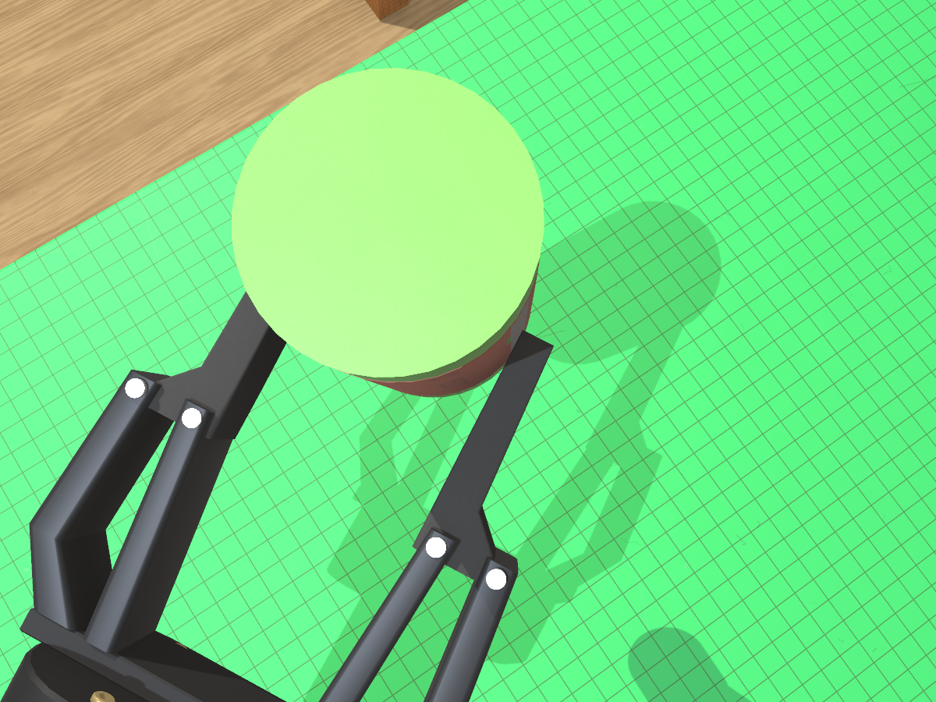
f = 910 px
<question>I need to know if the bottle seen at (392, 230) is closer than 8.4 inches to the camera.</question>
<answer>Yes.</answer>
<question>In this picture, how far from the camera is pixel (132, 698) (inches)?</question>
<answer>8.0 inches.</answer>
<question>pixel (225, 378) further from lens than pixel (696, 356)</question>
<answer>No.</answer>
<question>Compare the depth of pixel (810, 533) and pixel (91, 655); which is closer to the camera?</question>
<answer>Pixel (91, 655).</answer>
